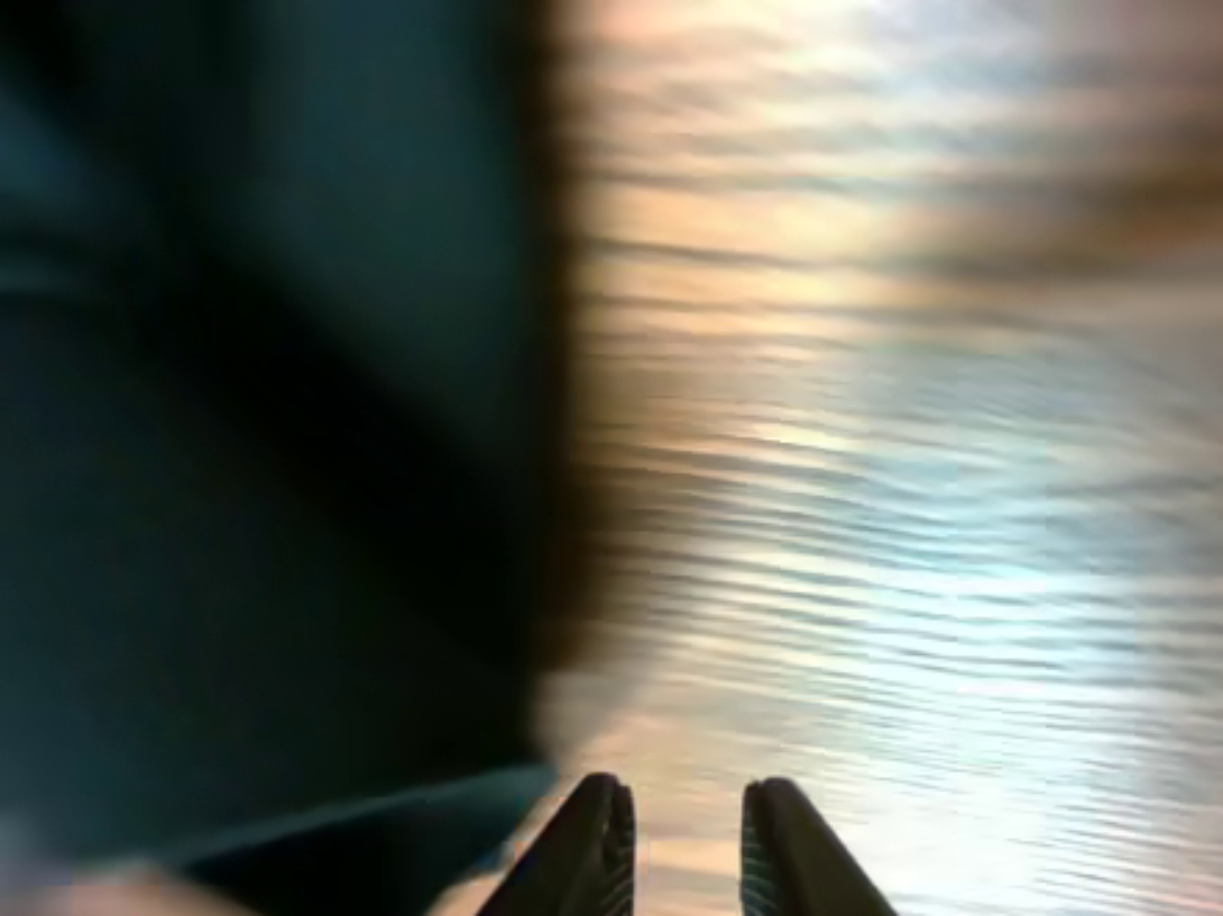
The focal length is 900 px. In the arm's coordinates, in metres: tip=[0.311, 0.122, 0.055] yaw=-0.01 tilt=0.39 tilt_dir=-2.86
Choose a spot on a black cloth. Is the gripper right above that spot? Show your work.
Black cloth: at (184, 405)
Going straight down, the gripper lands at: (824, 531)
Offset right in the picture ≈ -0.106 m
Offset up in the picture ≈ 0.015 m
Picture right, in the arm's axes = (cos(yaw), sin(yaw)) = (cos(-0.01), sin(-0.01)) = (1.000, -0.010)
Picture up, in the arm's axes = (-sin(yaw), cos(yaw)) = (0.010, 1.000)
Move = offset right × picture right + offset up × picture up = -0.106 × (1.000, -0.010) + 0.015 × (0.010, 1.000) = (-0.106, 0.016) m
Goal = tip + move = (0.311, 0.122) + (-0.106, 0.016) = (0.205, 0.138) m
Length of the move = √((-0.106)² + 0.016²) = 0.107 m
Lined up (within 0.02 m)? 0.107 ≥ 0.02, so no
